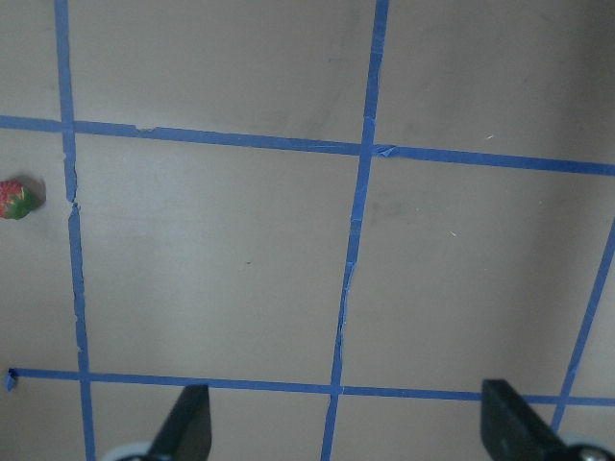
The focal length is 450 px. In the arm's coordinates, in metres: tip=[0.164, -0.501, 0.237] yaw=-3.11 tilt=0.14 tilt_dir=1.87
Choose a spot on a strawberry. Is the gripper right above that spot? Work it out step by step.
Strawberry: at (17, 201)
Spot straight below the gripper: (314, 233)
Offset right in the picture ≈ -0.235 m
Offset up in the picture ≈ 0.041 m
Picture right, in the arm's axes = (cos(yaw), sin(yaw)) = (cos(-3.11), sin(-3.11)) = (-1.000, -0.032)
Picture up, in the arm's axes = (-sin(yaw), cos(yaw)) = (0.032, -1.000)
Move = offset right · picture right + offset up · picture up = -0.235 · (-1.000, -0.032) + 0.041 · (0.032, -1.000) = (0.236, -0.033) m
Goal = tip + move = (0.164, -0.501) + (0.236, -0.033) = (0.400, -0.534) m
Distance to move = √(0.236² + (-0.033)²) = 0.238 m
Lined up (within 0.02 m)? 0.238 ≥ 0.02, so no
